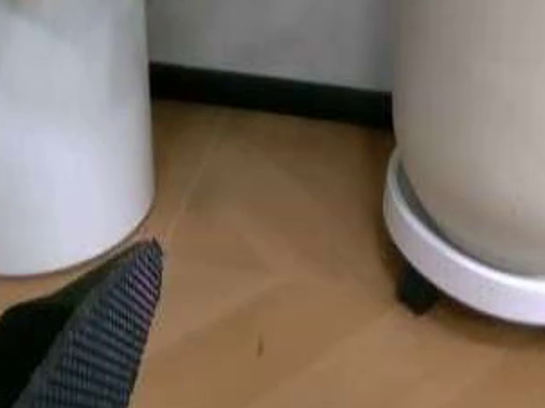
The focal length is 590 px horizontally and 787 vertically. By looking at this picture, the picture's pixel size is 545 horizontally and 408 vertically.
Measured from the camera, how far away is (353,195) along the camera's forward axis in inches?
42.21

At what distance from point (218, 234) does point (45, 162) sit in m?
0.28

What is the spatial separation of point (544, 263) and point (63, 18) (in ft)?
2.16

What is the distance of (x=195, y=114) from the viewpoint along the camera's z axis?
126.9 centimetres

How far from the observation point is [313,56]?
4.088 ft

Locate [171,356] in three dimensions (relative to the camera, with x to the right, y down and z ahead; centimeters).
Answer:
(-13.3, 15.6, 80.2)

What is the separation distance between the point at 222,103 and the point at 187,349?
22.67 inches

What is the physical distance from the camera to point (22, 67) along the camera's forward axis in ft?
2.55

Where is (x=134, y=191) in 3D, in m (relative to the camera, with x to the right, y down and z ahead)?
(-0.217, -0.014, 0.969)

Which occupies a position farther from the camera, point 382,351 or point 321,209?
point 321,209

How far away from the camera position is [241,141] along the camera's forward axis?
1.20m

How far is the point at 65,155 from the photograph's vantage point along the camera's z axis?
2.779 ft

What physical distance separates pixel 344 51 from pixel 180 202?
1.413 feet

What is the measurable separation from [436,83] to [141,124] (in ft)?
1.57

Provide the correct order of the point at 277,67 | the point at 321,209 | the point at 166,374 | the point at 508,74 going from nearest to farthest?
the point at 508,74
the point at 166,374
the point at 321,209
the point at 277,67

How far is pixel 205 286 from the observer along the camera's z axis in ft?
2.96

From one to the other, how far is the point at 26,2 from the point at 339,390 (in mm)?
528

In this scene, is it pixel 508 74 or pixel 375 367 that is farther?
pixel 375 367

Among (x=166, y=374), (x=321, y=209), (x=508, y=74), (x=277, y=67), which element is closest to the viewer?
(x=508, y=74)

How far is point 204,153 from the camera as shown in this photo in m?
1.16

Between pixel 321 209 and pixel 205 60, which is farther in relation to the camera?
pixel 205 60

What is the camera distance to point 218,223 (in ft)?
3.30

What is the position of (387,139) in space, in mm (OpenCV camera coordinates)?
(245, -102, 1212)
